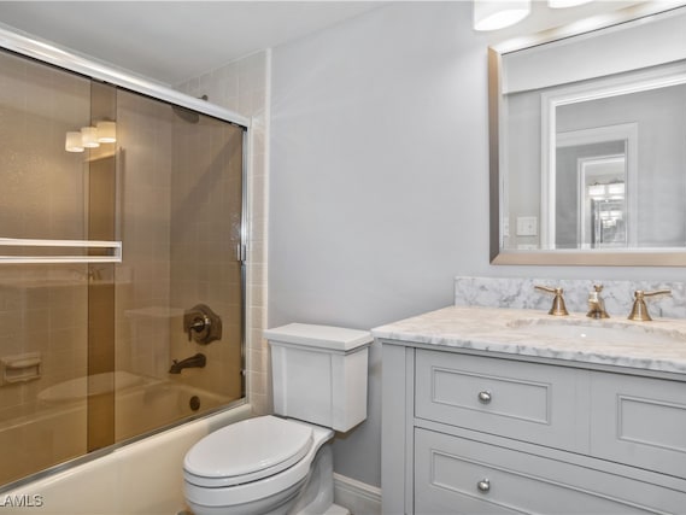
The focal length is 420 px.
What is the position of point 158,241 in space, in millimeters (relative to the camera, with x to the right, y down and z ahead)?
(-876, -74, 1980)

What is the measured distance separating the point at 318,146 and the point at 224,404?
4.61ft

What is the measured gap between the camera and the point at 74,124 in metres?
1.64

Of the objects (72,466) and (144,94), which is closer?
(72,466)

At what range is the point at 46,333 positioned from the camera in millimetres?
1629

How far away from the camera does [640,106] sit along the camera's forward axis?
1335mm

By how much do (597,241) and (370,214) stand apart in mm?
880

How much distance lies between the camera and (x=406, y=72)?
177 cm

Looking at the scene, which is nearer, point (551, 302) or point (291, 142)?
point (551, 302)

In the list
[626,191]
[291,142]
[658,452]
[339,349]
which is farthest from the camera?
[291,142]

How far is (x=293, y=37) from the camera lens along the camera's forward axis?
2128 mm

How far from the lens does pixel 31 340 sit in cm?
160

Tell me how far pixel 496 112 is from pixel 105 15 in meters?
1.80

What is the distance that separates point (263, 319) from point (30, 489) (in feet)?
3.73

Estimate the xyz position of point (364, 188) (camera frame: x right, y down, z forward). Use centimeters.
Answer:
(10, -31, 188)

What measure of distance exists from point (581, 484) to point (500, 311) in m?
0.63

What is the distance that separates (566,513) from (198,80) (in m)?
2.74

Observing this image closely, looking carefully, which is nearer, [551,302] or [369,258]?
[551,302]

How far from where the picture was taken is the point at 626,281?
51.9 inches

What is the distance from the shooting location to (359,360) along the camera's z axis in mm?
1741

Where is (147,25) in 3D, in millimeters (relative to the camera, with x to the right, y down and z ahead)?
(-943, -1118, 2013)

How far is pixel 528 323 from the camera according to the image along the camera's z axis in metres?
1.32

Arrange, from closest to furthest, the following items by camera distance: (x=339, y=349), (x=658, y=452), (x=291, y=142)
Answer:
(x=658, y=452), (x=339, y=349), (x=291, y=142)
